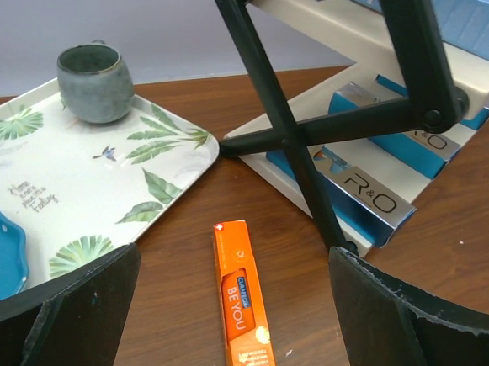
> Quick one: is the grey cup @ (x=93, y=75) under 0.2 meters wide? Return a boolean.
true
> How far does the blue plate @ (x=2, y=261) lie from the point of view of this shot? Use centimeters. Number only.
32.5
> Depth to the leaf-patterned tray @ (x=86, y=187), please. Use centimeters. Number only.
40.7
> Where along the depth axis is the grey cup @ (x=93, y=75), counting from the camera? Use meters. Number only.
0.411
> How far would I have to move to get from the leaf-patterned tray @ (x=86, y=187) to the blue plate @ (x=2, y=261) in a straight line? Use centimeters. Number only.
12.1
